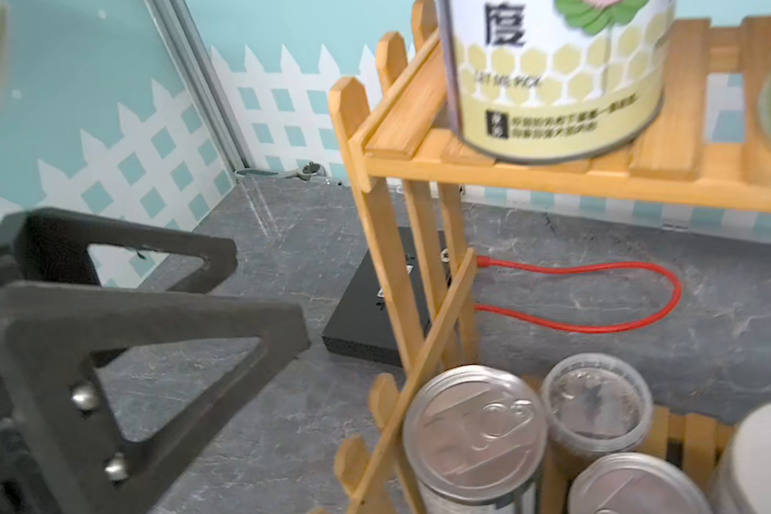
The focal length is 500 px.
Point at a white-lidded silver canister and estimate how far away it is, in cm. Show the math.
Pixel: (473, 434)
Endpoints: (421, 491), (545, 447)
Size in the image = sqrt((545 - 421)^2 + (491 - 447)^2) = 132 px
Real size ≈ 6.8 cm
Depth = focal length * real size / size in the image = 500 * 6.8 / 132 = 25.8 cm
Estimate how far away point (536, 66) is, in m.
0.142
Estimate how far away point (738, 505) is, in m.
0.257
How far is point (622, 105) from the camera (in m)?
0.153
